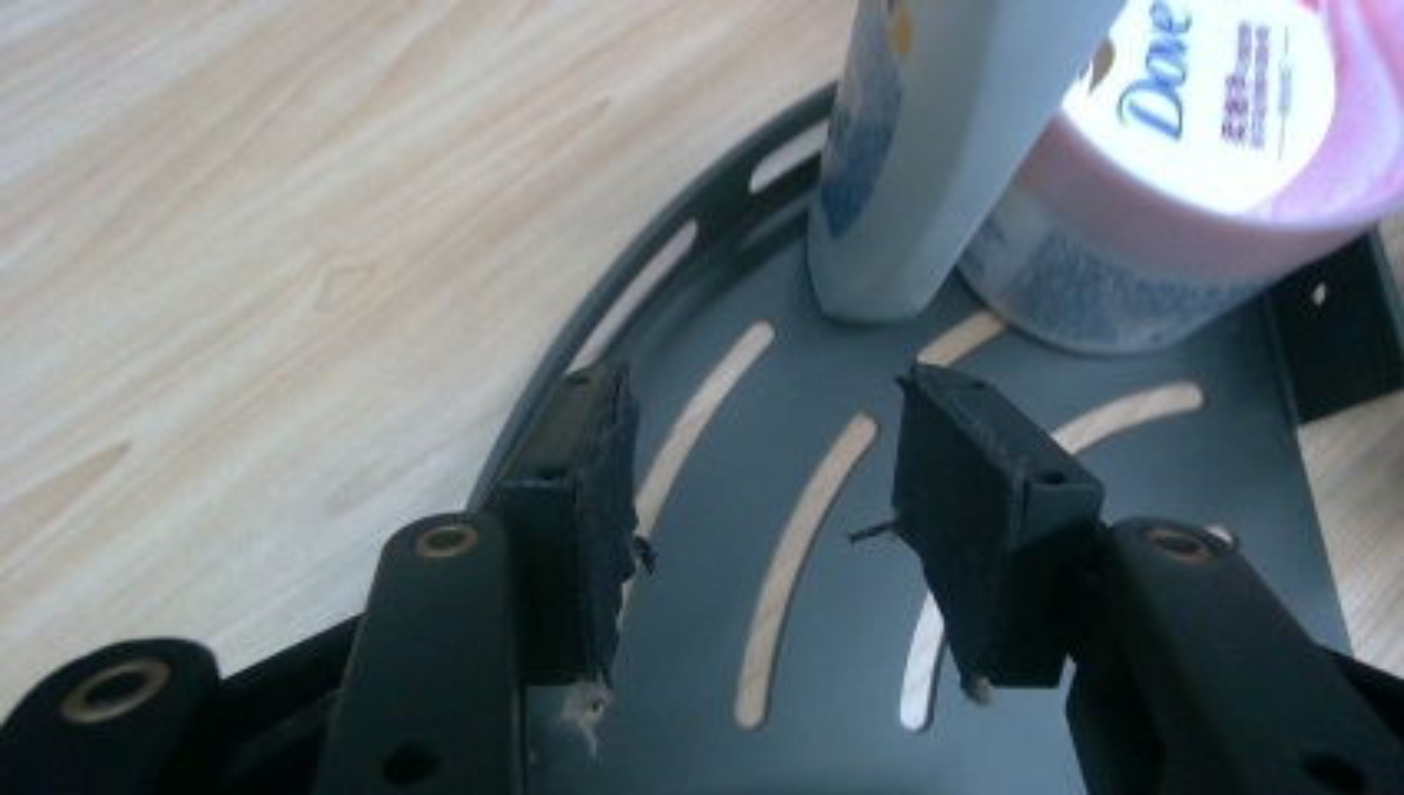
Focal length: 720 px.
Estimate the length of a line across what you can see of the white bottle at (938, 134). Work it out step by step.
Actual size ≈ 4.1 cm
Endpoints: (844, 74), (1008, 179)
Size in the image = sqrt((1008 - 844)^2 + (179 - 74)^2) = 195 px
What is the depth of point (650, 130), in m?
0.235
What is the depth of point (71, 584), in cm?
19.0
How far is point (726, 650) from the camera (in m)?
0.183
